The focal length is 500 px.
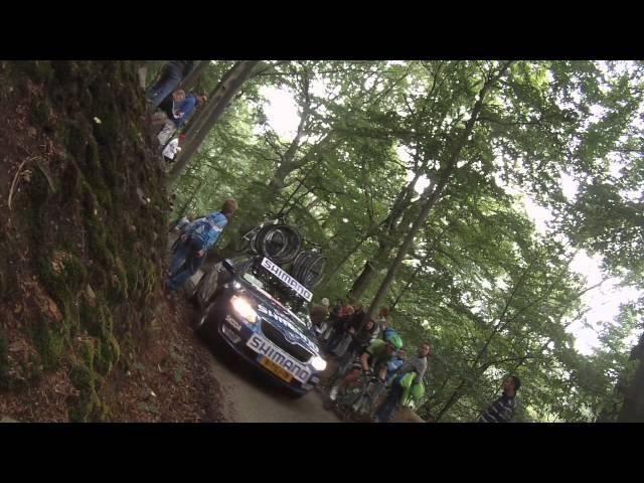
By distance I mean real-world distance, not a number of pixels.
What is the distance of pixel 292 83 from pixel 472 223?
955 centimetres

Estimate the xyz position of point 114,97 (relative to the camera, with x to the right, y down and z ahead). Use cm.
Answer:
(-273, -190, 654)

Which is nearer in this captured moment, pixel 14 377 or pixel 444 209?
pixel 14 377

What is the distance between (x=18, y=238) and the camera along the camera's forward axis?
4.28 meters

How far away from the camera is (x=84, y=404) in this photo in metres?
4.57

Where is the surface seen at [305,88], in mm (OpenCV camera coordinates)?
(-648, -5990, 19453)

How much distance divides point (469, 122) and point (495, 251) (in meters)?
4.12

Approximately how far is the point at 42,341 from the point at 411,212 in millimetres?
12217

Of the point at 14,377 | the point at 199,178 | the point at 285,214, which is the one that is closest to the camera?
the point at 14,377

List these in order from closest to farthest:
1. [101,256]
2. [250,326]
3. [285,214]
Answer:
[101,256], [250,326], [285,214]

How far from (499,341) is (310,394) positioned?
5.67m

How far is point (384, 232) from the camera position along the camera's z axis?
1451cm

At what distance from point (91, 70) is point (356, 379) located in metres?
8.11

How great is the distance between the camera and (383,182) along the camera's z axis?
1748 centimetres

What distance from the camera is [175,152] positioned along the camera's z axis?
40.3 ft

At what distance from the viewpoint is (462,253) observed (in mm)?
15453

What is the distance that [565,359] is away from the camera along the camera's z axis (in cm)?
1096

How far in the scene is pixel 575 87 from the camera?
1047 centimetres

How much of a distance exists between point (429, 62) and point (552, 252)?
8455 mm

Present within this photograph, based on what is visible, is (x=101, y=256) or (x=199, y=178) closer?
(x=101, y=256)

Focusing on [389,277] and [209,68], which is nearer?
[389,277]

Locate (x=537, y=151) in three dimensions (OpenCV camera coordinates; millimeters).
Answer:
(4673, -1950, 10789)

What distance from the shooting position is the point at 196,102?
480 inches
